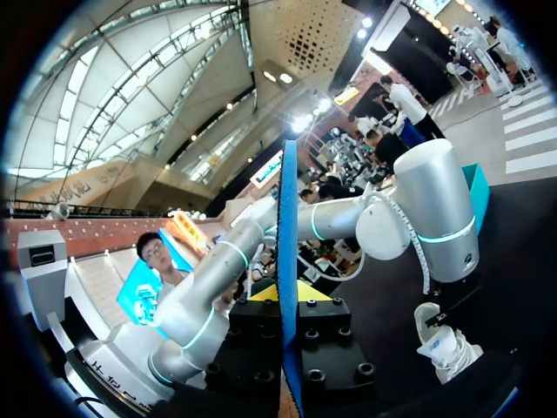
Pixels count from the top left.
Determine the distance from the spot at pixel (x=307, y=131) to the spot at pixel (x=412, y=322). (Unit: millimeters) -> approx. 6616 mm
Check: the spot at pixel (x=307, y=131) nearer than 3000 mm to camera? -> no
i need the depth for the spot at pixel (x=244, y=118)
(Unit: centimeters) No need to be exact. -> approx. 628 cm
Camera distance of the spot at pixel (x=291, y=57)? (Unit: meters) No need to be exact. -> approx. 4.65 m
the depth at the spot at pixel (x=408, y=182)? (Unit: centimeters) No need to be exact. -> approx. 18 cm
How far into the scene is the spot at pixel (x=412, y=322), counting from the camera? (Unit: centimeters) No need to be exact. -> approx. 39 cm
